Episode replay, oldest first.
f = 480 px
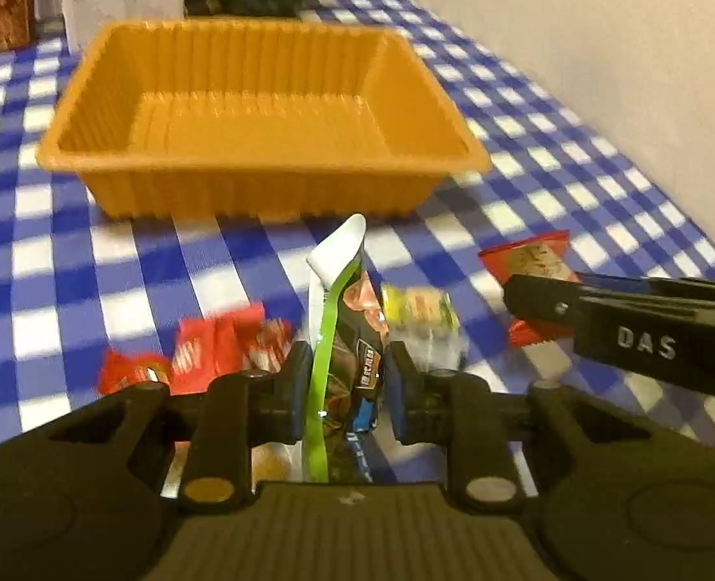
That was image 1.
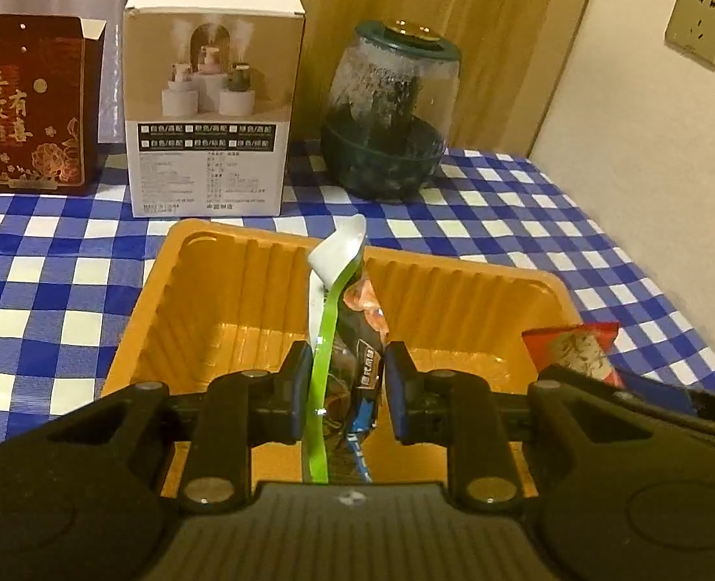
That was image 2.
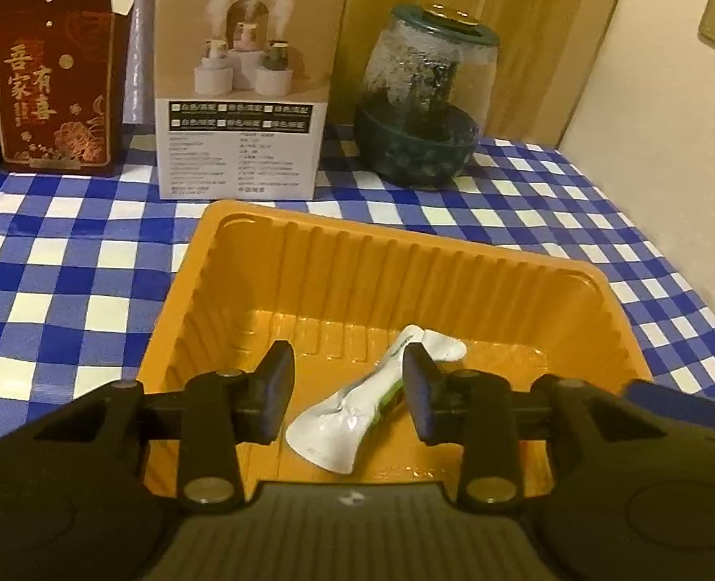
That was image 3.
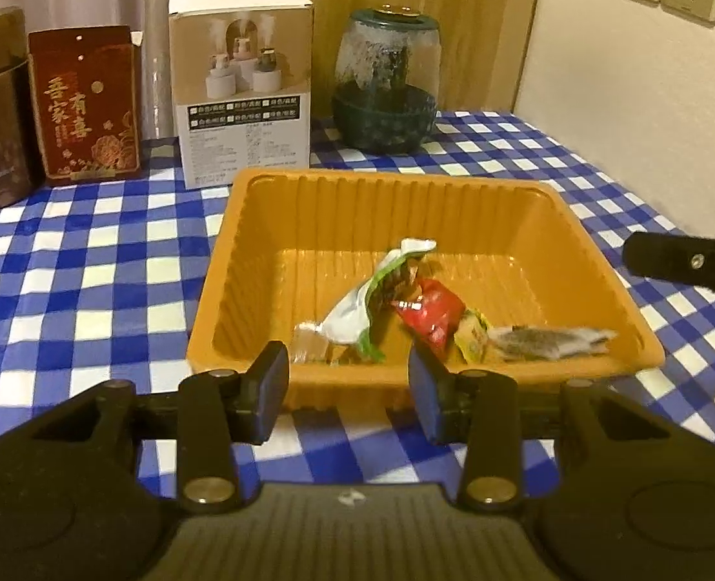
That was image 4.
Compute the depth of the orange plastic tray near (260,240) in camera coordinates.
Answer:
362 mm
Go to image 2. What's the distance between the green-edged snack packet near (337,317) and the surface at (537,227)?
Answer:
427 mm
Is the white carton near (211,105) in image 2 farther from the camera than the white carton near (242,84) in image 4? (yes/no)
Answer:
No
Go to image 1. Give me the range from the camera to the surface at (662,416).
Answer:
266 mm
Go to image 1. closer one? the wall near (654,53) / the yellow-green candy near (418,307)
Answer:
The yellow-green candy
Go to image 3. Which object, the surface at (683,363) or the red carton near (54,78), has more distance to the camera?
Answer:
The surface at (683,363)
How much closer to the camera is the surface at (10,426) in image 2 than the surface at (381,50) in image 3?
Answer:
177 mm
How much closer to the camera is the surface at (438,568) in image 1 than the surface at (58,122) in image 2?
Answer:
277 mm
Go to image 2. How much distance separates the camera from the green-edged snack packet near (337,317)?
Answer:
153 mm
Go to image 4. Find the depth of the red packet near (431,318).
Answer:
312 mm
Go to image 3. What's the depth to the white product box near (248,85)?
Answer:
322 mm
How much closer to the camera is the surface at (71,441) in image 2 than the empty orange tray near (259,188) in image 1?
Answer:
204 mm
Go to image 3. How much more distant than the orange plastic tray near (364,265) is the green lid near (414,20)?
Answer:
65 mm
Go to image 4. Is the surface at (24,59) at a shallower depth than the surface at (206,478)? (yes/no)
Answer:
No
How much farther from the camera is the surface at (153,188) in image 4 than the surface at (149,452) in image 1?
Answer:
382 mm
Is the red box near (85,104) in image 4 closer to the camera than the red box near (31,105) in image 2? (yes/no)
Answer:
No
